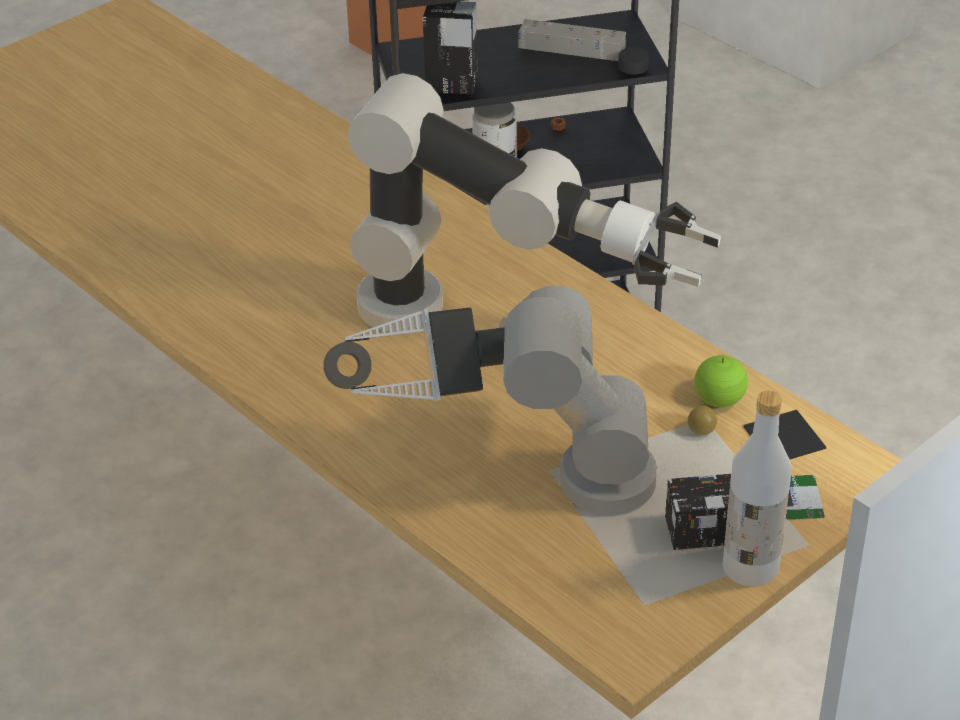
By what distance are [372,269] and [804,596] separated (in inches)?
43.45

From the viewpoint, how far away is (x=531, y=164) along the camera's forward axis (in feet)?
8.996

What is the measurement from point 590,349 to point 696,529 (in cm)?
28.3

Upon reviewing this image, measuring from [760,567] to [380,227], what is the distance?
2.533ft

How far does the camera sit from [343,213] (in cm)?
318.3

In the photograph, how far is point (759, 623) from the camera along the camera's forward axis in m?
3.403

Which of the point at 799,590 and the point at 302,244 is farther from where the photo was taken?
the point at 799,590

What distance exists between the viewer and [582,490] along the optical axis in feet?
8.588

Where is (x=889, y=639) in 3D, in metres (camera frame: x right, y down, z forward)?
(0.441, 0.301, 2.041)

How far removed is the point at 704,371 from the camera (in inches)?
108.79

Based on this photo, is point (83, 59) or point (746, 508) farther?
point (83, 59)

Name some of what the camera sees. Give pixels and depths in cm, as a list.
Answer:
- bottle (758, 500): 242.0 cm

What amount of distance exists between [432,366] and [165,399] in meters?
1.447

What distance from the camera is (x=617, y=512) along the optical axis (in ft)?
8.604

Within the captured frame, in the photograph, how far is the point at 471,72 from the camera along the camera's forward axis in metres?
3.457

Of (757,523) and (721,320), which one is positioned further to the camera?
(721,320)

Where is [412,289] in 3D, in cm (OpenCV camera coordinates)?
(-10.4, -10.9, 292.5)

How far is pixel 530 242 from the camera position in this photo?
274.3 cm
